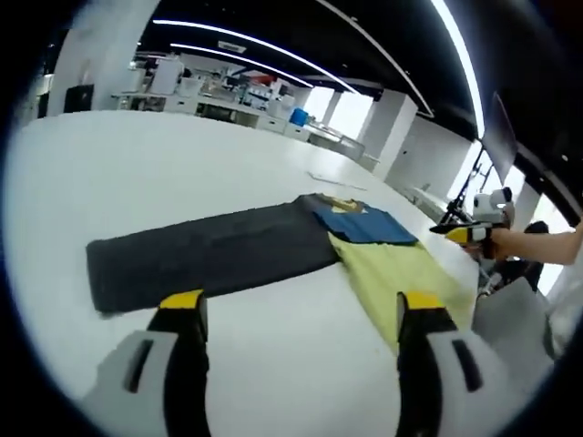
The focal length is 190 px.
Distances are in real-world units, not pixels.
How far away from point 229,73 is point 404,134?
582.9 cm

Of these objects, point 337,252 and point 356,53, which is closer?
point 337,252

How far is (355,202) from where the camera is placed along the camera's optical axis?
1.724 ft

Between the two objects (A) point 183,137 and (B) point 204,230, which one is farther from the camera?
(A) point 183,137

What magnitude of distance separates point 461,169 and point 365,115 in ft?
10.613

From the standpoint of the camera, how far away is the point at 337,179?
2.233ft

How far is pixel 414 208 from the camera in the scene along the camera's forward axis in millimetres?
914

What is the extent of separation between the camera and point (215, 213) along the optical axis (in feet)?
0.845

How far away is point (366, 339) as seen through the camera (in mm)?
171

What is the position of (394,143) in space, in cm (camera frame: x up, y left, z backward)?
(174.7, -235.4, -413.4)

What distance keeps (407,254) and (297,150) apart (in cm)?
65.1

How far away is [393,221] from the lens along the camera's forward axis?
0.521m

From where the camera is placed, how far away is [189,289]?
14.6cm

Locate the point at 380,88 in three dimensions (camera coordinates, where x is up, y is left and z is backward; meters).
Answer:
(3.453, -2.215, -4.147)

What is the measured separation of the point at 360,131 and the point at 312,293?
19.004 feet

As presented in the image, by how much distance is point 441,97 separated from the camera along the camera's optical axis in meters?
2.749

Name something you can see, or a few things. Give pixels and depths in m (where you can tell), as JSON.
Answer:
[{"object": "blue panel", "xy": [364, 224], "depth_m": 0.418}, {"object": "yellow body panel", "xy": [402, 274], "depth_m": 0.303}, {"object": "white table", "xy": [136, 164]}, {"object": "brown-trimmed collar", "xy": [338, 202], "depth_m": 0.457}, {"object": "garment", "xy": [273, 246], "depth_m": 0.250}]

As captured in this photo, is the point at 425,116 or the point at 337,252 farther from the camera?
the point at 425,116
